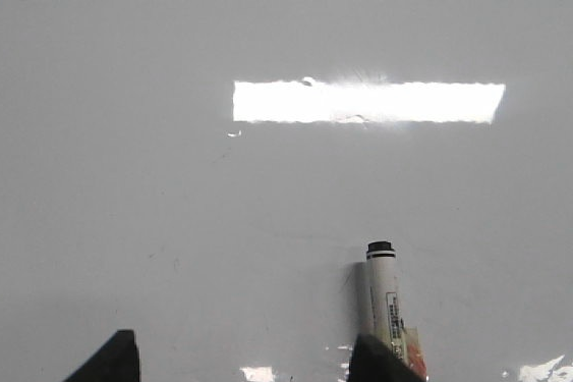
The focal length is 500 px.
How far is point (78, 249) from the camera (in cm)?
27.3
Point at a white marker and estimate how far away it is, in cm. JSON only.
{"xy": [382, 257], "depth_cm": 28.2}
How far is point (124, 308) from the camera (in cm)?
26.9
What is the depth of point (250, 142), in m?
0.297
